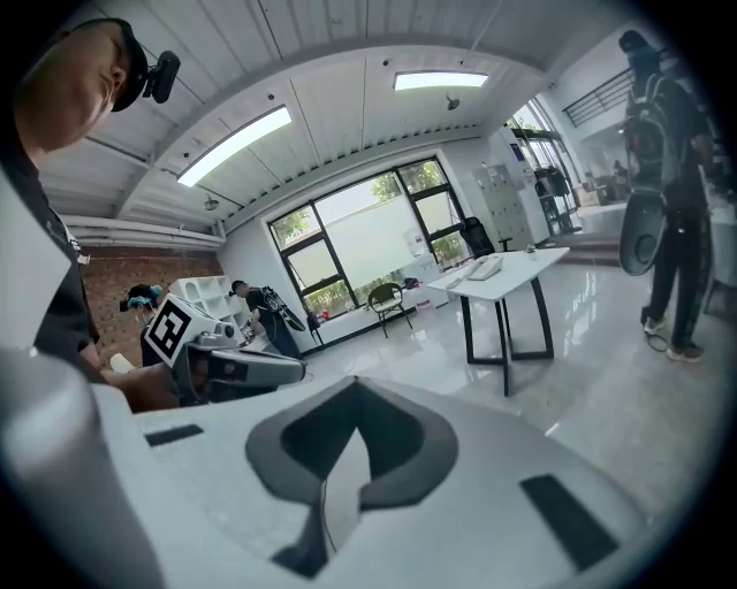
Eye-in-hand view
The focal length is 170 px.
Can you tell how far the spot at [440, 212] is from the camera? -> about 3.06 m
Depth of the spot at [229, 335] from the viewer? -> about 0.20 m
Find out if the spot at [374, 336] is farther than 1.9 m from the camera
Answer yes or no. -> yes
